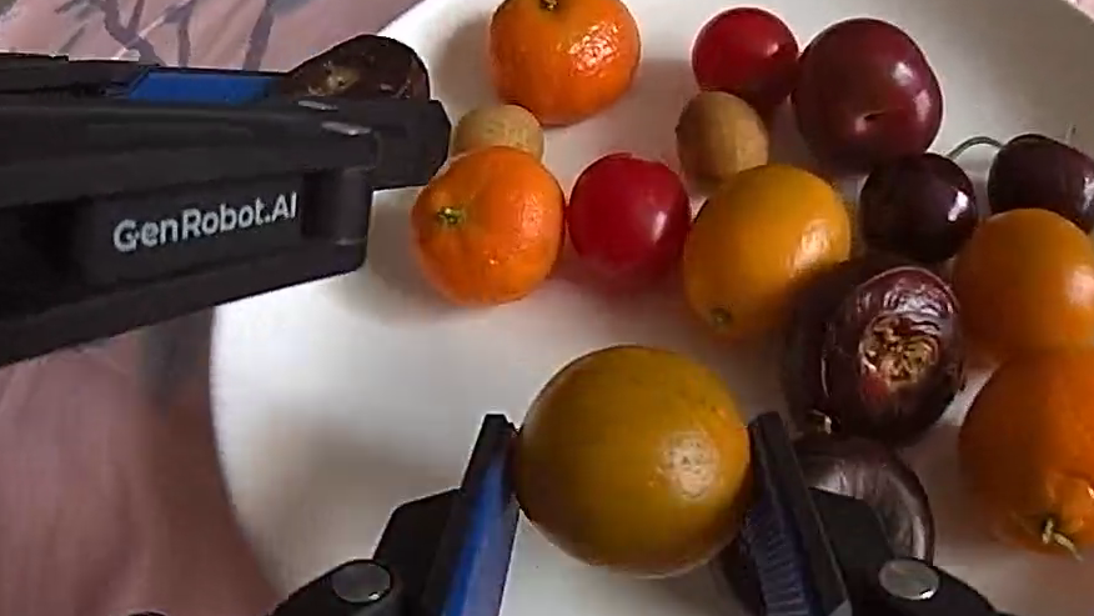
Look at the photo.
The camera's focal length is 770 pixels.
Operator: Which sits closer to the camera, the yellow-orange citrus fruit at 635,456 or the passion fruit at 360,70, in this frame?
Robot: yellow-orange citrus fruit
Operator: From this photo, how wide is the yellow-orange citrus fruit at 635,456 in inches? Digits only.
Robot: 1.3
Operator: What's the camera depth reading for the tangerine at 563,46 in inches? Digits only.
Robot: 8.1
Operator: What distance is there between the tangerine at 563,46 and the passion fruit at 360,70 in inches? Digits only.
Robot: 2.3
